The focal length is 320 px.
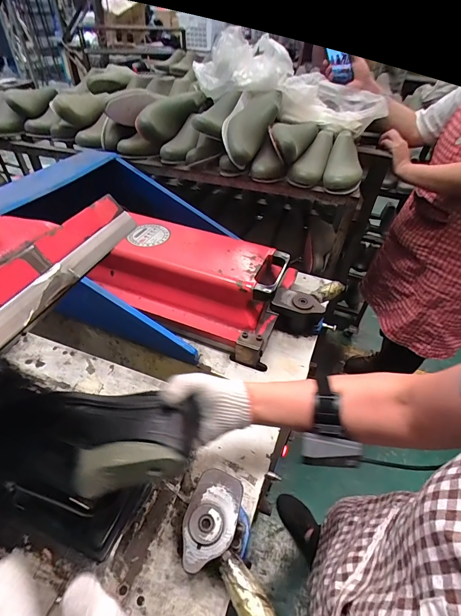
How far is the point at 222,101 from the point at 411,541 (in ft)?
3.43

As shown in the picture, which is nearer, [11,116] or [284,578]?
[11,116]

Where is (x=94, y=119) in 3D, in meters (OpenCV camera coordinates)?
(-0.382, -0.529, 0.912)

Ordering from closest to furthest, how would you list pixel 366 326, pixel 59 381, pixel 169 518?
pixel 169 518
pixel 59 381
pixel 366 326

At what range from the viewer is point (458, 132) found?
92.3cm

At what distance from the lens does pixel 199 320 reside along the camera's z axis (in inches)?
26.97

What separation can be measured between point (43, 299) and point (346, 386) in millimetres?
359

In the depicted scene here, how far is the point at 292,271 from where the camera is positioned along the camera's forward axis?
2.670ft

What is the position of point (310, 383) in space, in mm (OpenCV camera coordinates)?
(110, 103, 444)

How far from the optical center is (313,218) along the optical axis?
1182mm

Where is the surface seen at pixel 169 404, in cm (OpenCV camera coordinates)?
(-7.4, 11.6, 39.1)

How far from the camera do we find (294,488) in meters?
1.28

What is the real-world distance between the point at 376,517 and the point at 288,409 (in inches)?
6.55

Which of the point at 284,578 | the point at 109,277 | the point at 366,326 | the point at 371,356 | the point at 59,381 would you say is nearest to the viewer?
the point at 59,381

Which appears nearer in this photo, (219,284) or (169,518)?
(169,518)

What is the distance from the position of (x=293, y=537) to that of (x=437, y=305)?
3.100 ft

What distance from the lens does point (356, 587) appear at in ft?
1.07

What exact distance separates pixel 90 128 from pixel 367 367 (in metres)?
1.59

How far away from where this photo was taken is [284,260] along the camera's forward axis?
72.0 centimetres

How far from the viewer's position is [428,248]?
999mm

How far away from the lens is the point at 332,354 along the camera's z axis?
6.019 ft

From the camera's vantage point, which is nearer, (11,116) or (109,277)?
(109,277)

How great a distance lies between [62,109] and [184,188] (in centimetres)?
48.1
